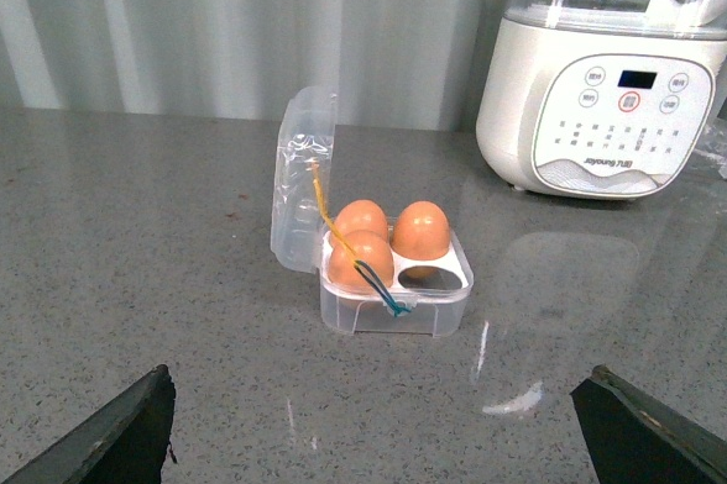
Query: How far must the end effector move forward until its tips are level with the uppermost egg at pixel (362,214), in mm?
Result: About 247 millimeters.
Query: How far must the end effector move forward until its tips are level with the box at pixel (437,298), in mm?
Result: About 185 millimeters.
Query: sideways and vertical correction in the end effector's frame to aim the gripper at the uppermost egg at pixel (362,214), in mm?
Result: Go 14 millimeters right and 64 millimeters down.
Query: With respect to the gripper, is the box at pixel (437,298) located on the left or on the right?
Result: From what I can see, right.
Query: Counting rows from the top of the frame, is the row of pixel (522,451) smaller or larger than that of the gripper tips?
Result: The row number is larger for pixel (522,451).
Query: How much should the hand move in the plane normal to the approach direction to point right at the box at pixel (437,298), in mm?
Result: It's 58 millimeters right and 95 millimeters down.
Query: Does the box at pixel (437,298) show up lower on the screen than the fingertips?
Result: No.
